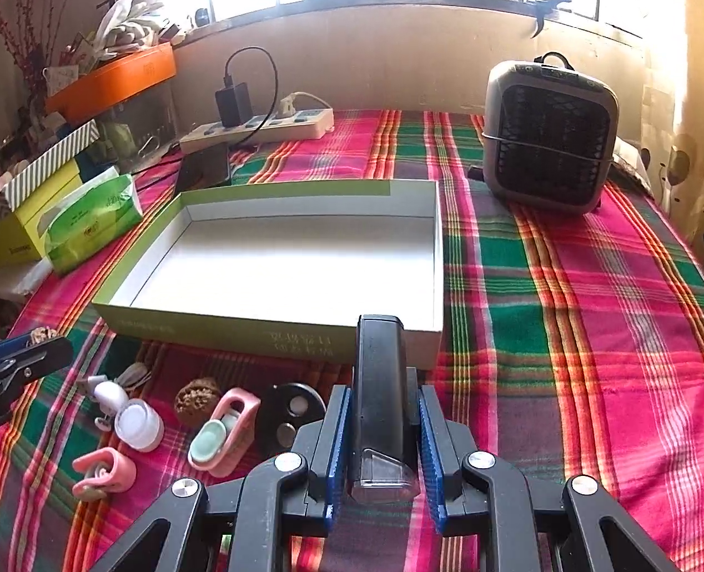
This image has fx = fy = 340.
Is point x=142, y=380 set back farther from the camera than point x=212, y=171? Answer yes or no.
no
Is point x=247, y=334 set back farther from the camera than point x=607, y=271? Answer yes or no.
no
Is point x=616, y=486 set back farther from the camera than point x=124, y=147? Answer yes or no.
no
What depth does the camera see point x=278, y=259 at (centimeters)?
25.7
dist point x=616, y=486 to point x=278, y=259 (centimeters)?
26.5
